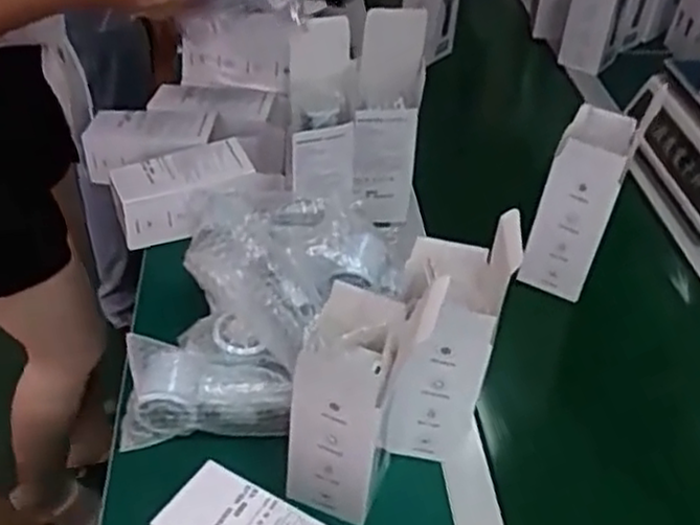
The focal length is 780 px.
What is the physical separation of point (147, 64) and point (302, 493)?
824mm

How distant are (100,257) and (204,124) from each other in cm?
80.4

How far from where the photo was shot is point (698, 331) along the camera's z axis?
3.254 ft

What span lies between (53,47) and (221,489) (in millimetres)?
592

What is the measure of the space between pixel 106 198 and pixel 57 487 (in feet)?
1.816

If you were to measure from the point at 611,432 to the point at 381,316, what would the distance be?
0.614 m

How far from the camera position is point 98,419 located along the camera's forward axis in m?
1.586

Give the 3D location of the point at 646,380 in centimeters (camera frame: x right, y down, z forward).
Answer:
(38.2, 15.2, 102.6)

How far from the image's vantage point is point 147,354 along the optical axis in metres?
0.713

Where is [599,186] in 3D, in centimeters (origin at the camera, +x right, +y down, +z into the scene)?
(24.6, -7.5, 78.3)

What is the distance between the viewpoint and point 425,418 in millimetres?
668

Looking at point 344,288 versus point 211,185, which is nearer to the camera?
point 344,288

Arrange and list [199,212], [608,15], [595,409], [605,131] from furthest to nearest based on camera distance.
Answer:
[608,15], [595,409], [199,212], [605,131]

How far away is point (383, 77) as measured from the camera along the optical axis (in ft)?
2.767

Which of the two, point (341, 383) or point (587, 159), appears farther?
point (587, 159)

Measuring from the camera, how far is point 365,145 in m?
0.876

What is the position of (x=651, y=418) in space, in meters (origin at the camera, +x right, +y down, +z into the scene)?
(0.391, 0.203, 1.032)

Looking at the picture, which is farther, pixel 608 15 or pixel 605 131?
pixel 608 15

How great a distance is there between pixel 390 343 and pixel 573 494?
0.613 m

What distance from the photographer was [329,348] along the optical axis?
1.872ft

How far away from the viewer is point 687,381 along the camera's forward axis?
100.8 cm

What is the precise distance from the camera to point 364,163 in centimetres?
89.2

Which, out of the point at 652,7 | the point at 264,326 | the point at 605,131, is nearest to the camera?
the point at 264,326
